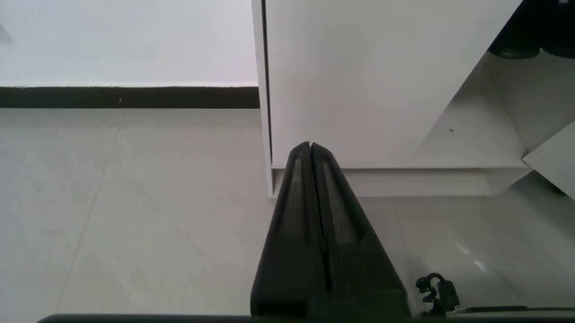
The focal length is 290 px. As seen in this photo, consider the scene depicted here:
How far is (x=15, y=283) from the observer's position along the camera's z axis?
486 mm

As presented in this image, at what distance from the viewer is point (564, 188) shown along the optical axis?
443mm

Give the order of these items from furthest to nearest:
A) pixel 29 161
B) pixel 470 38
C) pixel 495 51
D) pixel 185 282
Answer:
pixel 29 161, pixel 185 282, pixel 495 51, pixel 470 38

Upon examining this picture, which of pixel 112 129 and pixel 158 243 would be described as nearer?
pixel 158 243

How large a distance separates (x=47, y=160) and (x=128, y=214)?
0.766ft

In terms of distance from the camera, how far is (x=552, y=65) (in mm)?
428

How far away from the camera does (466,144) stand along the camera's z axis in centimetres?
49.1

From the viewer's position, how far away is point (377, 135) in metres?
0.40

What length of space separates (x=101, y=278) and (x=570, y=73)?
2.572 feet

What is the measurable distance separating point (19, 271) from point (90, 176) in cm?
19.3

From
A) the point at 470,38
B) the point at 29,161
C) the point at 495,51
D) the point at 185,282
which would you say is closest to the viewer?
the point at 470,38

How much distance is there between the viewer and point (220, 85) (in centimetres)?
63.3

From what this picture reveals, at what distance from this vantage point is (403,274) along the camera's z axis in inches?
20.15

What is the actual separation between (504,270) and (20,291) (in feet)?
2.73

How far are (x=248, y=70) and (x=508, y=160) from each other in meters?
0.50

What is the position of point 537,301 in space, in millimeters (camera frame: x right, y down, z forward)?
(431, 233, 492)

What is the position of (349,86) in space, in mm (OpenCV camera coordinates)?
(72, -88, 326)

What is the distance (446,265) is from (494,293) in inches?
3.36

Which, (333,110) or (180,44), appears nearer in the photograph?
(333,110)

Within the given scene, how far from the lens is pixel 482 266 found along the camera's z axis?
1.705 feet

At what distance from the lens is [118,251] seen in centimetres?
51.5

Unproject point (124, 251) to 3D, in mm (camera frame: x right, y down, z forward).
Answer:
(-285, 153, 515)

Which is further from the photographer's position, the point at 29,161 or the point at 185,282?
the point at 29,161
